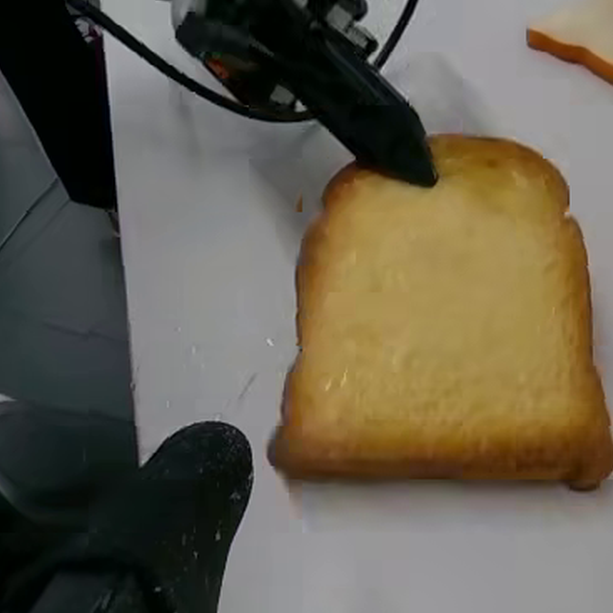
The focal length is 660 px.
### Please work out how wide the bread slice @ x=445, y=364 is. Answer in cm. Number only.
11.1

